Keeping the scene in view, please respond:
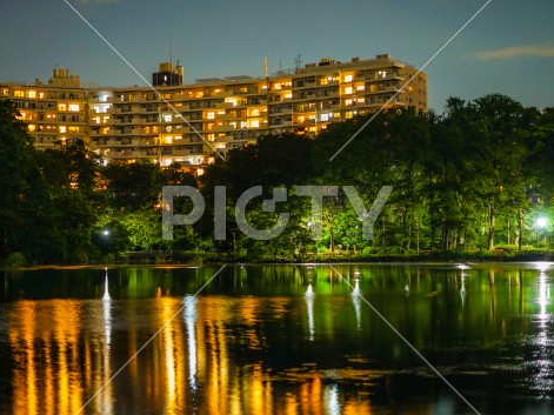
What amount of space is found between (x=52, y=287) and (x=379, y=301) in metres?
20.5

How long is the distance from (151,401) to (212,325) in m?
12.4

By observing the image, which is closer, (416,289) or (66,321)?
(66,321)

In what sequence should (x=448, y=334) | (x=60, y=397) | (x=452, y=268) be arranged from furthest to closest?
(x=452, y=268) > (x=448, y=334) > (x=60, y=397)

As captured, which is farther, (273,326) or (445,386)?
(273,326)

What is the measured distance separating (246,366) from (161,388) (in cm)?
308

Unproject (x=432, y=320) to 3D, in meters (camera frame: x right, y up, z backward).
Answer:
(5.03, -3.66, -29.77)

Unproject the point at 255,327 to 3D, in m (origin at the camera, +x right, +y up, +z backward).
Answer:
(-0.65, -3.67, -28.13)

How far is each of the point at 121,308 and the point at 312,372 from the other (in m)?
17.5

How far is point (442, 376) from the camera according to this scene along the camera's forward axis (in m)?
18.9

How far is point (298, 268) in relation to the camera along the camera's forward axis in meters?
74.8

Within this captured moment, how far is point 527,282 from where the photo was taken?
49.4m

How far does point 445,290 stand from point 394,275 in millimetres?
16164

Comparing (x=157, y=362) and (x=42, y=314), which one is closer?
(x=157, y=362)

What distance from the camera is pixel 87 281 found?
5654 cm

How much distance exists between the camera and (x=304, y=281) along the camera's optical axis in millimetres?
54128

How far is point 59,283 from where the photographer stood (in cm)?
5373

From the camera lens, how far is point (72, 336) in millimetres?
26184

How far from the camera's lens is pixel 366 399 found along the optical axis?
16.6 m

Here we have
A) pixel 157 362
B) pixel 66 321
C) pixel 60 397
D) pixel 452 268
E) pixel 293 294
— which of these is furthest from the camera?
pixel 452 268

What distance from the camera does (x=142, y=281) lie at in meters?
56.2

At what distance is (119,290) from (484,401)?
3256cm

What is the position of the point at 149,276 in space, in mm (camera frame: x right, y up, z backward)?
(-8635, -4719, -62539)
